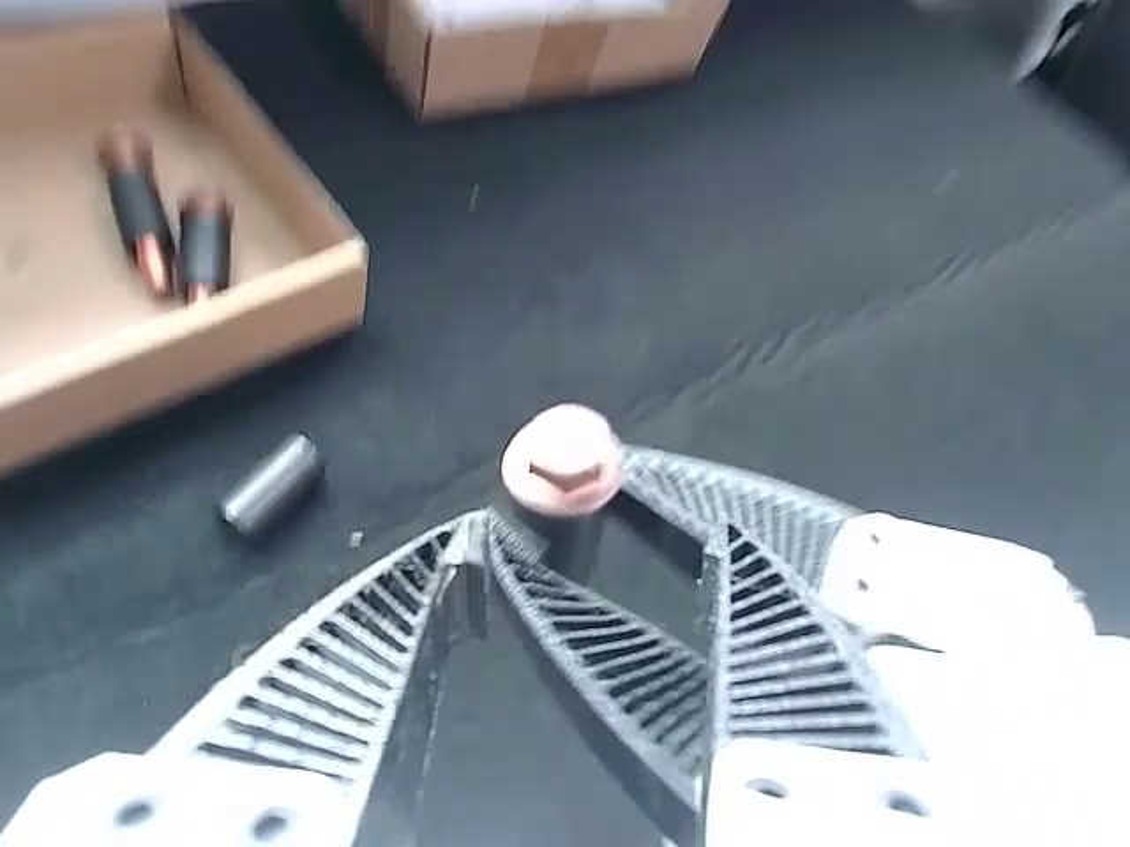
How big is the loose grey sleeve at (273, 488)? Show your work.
Physical size ≈ 3.8 cm
Edge pixels: (232, 526), (316, 449)
Apparent size = √((316 - 232)² + (526 - 449)²) = 114 px
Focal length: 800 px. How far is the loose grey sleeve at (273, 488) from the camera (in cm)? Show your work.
Distance from the camera = focal length × physical size / apparent size = 800 × 3.8 / 114 = 26.7 cm
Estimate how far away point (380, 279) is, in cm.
33.3
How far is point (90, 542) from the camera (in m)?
0.248
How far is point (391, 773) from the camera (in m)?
0.088
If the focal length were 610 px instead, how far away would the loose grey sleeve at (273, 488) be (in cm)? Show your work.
Distance from the camera = focal length × physical size / apparent size = 610 × 3.8 / 114 = 20.3 cm
